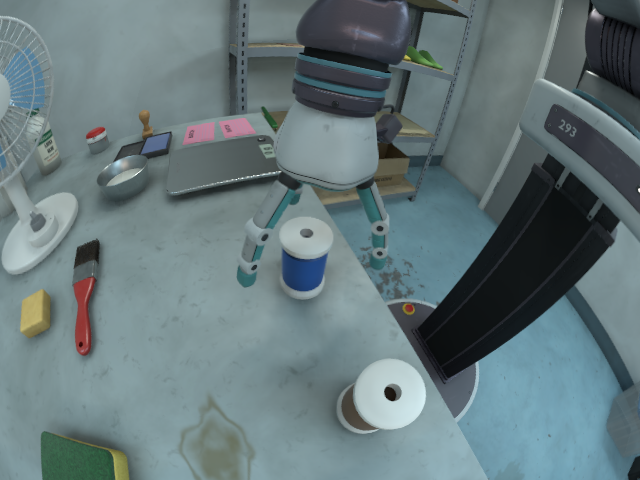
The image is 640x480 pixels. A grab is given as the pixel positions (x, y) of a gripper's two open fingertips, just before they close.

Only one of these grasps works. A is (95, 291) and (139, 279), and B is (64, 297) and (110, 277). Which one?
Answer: B

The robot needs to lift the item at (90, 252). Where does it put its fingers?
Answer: [[70, 289], [102, 279]]

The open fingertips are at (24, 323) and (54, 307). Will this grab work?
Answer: Yes

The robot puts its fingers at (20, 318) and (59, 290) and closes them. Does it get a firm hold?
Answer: Yes

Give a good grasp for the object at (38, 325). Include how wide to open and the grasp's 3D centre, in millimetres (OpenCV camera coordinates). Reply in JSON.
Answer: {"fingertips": [[23, 337], [54, 323]], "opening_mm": 71, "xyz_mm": [-357, 115, 166]}

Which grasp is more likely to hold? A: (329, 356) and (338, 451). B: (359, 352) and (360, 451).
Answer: B

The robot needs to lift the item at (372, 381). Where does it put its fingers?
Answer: [[356, 361], [399, 439]]

